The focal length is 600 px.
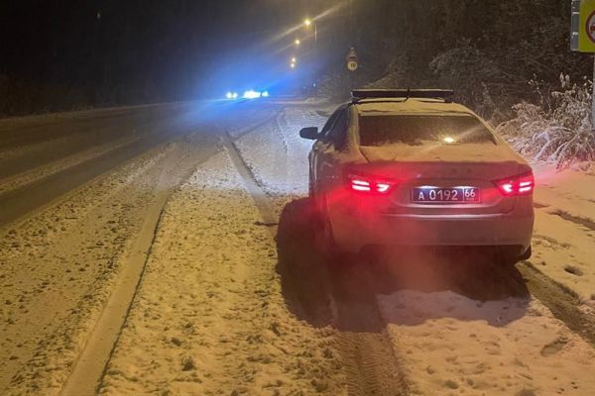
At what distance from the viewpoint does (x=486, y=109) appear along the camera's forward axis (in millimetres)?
16547

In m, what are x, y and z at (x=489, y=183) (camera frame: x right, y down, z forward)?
(1.54, -0.12, 4.84)

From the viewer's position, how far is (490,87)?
17125 mm

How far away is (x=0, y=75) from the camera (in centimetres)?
3312

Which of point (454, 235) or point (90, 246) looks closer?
point (454, 235)

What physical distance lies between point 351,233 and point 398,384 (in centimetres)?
167

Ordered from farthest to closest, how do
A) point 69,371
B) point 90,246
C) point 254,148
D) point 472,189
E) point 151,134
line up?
point 151,134, point 254,148, point 90,246, point 472,189, point 69,371

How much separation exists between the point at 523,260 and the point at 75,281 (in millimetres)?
4192

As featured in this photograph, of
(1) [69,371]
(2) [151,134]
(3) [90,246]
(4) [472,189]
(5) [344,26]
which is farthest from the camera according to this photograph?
(5) [344,26]

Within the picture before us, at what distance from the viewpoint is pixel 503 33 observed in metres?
17.5

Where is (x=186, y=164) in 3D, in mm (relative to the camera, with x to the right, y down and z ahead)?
(-2459, -739, 13438)

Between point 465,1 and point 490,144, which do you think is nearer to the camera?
point 490,144

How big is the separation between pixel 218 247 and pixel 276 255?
0.67 m

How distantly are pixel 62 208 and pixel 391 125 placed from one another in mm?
5117

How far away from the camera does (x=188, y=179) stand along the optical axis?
1124 centimetres

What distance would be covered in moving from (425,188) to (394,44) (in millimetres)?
28588

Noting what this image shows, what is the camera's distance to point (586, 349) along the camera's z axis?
3.93m

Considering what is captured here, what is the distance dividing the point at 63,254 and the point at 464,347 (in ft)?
13.8

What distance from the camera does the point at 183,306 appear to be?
4.75m

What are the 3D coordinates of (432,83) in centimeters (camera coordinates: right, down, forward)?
(483, -409, 2156)

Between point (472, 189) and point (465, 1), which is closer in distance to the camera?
point (472, 189)

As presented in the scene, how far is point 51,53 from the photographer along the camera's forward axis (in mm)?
46906

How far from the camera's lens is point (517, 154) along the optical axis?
17.1ft
